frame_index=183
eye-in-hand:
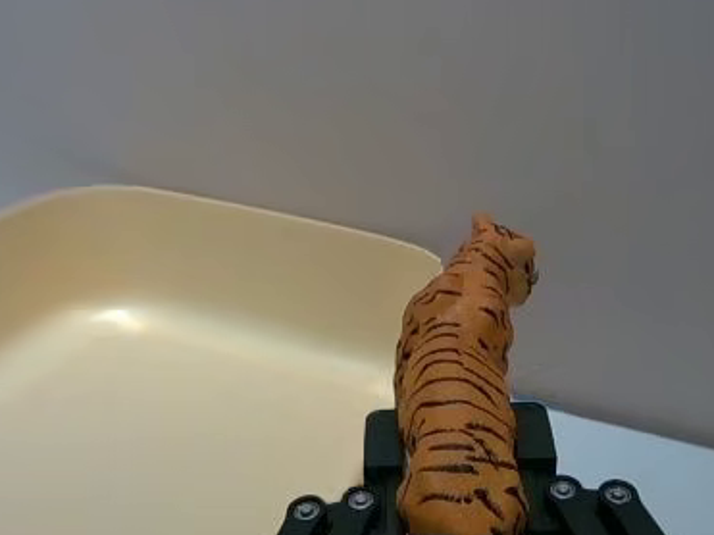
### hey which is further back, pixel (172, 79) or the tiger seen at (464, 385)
pixel (172, 79)

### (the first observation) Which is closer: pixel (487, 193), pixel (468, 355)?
pixel (468, 355)

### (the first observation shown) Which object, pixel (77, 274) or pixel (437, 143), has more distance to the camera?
pixel (77, 274)

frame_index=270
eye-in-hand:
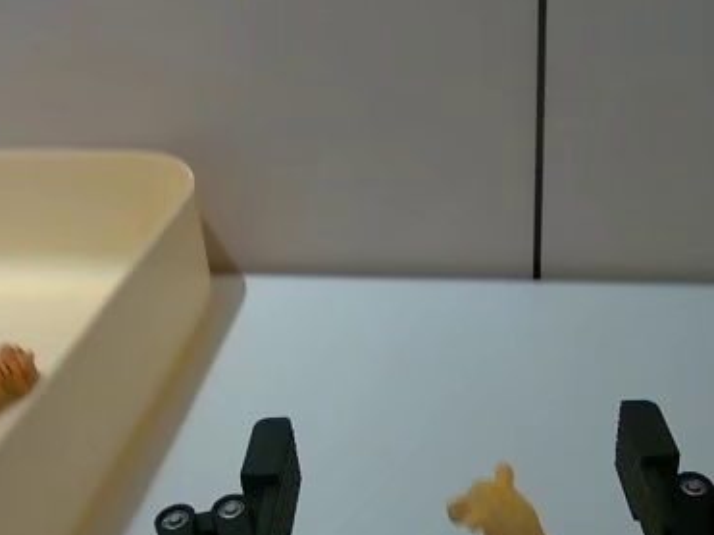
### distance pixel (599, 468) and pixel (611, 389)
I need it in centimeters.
5.2

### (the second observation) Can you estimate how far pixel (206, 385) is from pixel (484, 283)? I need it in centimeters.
16.6

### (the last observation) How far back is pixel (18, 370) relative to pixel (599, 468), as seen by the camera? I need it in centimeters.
6.3

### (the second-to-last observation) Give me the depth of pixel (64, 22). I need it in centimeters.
41.6

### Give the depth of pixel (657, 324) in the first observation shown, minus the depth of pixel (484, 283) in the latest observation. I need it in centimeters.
-6.7

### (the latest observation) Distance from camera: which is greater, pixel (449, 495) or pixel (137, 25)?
pixel (137, 25)

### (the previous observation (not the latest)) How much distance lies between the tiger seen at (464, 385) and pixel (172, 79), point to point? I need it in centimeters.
30.5

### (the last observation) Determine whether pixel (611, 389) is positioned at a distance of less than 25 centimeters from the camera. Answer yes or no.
no

